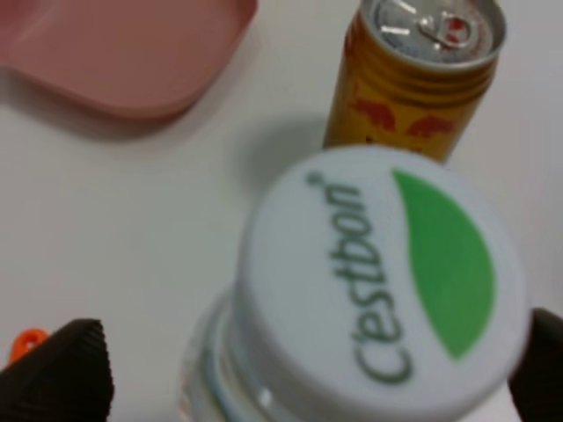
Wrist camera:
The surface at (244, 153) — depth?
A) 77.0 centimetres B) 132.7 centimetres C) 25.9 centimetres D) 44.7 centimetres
C

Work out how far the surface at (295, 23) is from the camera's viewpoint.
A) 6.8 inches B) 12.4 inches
B

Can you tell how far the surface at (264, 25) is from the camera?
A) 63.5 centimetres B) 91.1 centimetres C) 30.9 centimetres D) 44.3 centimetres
C

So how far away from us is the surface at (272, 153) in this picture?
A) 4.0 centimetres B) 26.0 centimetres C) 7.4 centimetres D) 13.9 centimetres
B

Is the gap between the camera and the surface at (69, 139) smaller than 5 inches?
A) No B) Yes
A

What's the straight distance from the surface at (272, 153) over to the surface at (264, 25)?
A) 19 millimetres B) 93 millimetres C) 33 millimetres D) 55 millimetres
B

